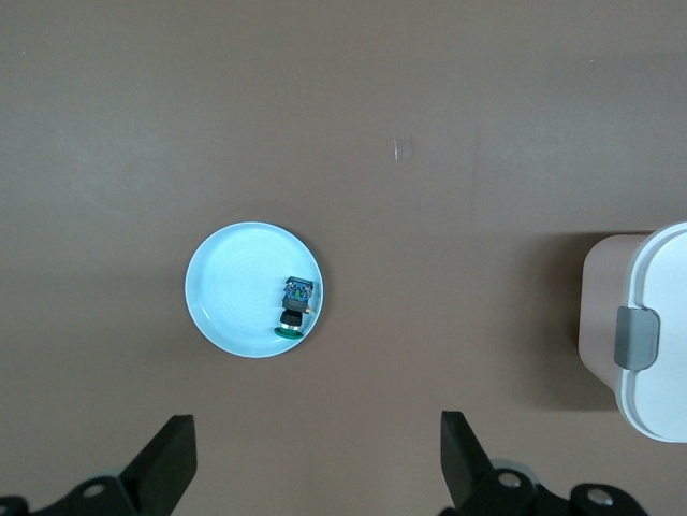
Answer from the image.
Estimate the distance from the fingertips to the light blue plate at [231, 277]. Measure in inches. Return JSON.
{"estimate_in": 17.1}

